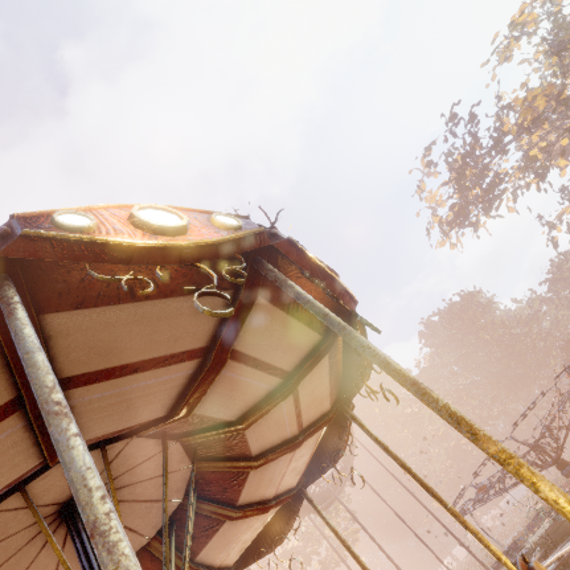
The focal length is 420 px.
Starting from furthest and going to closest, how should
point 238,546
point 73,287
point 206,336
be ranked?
point 238,546
point 206,336
point 73,287

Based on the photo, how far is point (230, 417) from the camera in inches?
181

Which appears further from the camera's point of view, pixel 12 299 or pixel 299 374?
pixel 299 374

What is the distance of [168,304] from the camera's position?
122 inches

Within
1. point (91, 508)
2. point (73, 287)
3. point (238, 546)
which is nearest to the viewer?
point (91, 508)

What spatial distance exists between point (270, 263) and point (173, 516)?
4176 mm

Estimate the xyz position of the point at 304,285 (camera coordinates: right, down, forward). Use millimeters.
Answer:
(180, 0, 4394)

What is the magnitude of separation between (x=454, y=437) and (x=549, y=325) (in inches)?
1073

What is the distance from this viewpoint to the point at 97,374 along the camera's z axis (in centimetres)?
294

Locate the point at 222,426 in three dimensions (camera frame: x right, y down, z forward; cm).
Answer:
(-72, 159, 473)

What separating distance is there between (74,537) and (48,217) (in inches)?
152

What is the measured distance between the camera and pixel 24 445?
287cm

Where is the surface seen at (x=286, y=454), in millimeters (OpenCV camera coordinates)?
(-14, 2307, 5832)

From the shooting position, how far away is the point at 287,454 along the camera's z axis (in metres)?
5.85

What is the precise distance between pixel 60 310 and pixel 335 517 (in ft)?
142

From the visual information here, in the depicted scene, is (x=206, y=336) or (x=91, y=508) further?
(x=206, y=336)

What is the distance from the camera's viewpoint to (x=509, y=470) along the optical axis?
229 centimetres

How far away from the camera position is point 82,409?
9.98 ft

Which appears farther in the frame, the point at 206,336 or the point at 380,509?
the point at 380,509

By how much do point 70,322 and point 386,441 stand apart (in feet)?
263

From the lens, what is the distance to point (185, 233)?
2.78 m

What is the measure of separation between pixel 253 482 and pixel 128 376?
348cm

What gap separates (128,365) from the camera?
311cm
